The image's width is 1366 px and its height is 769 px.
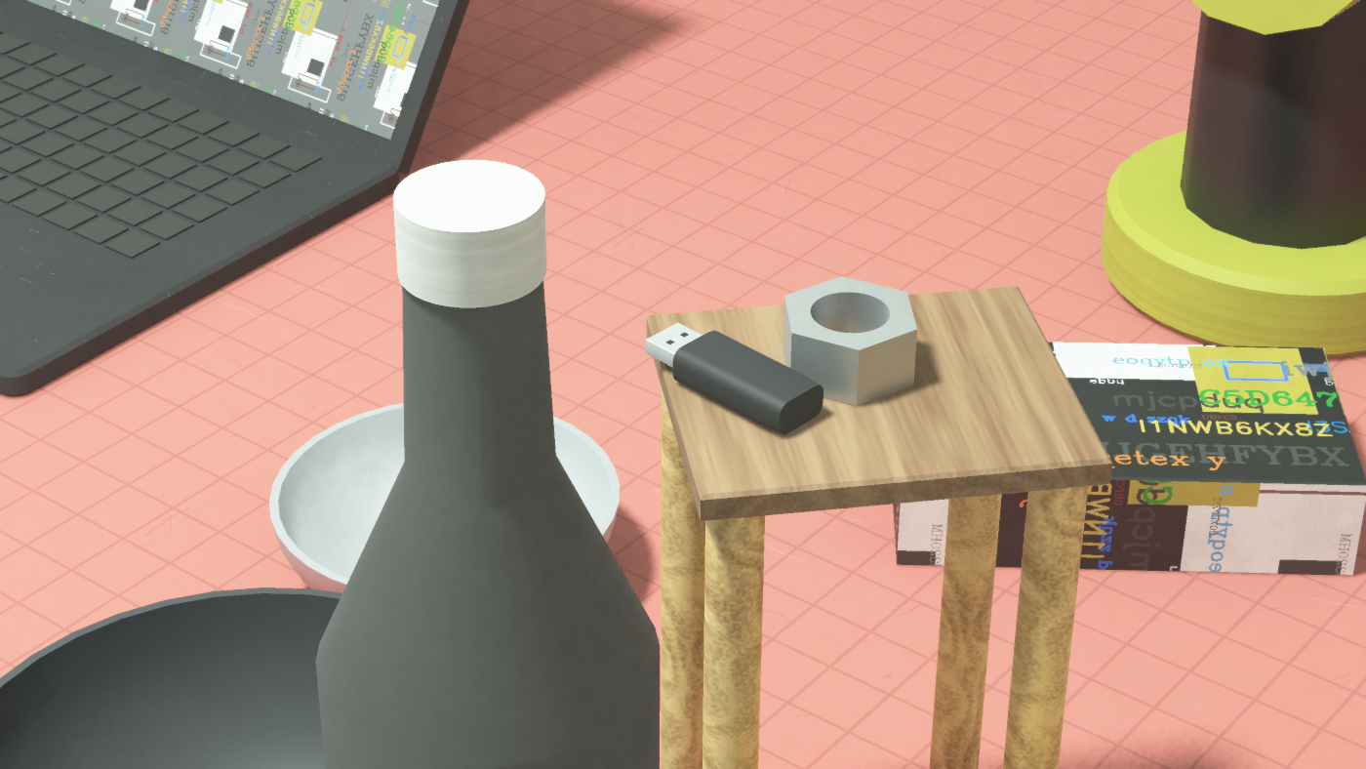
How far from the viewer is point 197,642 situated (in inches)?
31.85

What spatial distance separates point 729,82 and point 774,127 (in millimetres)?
50

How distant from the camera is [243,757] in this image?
0.81m

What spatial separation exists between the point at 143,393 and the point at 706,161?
0.955 feet

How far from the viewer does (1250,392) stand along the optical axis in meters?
0.95

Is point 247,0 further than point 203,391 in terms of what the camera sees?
Yes

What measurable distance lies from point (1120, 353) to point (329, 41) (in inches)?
15.87

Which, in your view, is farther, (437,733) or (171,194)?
(171,194)

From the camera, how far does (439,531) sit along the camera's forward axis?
0.55 m

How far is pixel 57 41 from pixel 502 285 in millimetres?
793

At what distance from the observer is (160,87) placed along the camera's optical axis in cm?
121.7

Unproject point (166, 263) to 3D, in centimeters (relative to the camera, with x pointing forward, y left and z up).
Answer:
(108.1, 21.0, 4.9)

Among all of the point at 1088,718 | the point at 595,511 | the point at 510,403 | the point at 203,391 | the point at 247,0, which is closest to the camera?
the point at 510,403

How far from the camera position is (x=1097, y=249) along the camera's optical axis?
3.675ft

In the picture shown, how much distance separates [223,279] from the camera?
3.562 ft

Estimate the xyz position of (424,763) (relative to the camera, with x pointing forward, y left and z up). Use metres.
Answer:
(0.558, 0.054, -0.080)

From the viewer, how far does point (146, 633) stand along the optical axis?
0.80 meters
